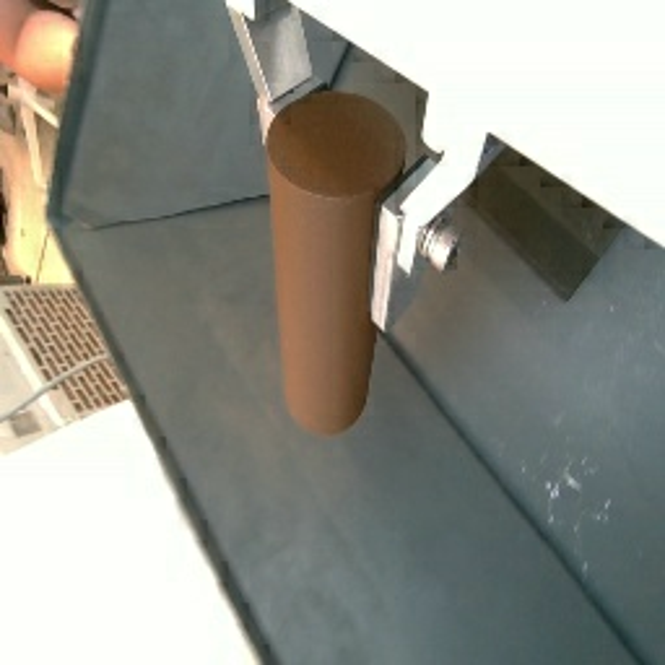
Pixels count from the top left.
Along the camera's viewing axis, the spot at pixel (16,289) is 99 cm out.
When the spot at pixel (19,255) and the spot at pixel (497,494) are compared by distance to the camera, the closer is the spot at pixel (497,494).
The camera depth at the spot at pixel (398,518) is 33 cm.
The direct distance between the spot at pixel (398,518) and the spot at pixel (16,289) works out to 107 cm.
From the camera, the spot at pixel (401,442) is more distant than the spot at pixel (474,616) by 5 cm.
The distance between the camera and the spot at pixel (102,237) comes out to 44 cm.
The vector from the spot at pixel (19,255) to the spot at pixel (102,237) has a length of 265 cm.
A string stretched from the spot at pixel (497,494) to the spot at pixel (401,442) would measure 8 cm.
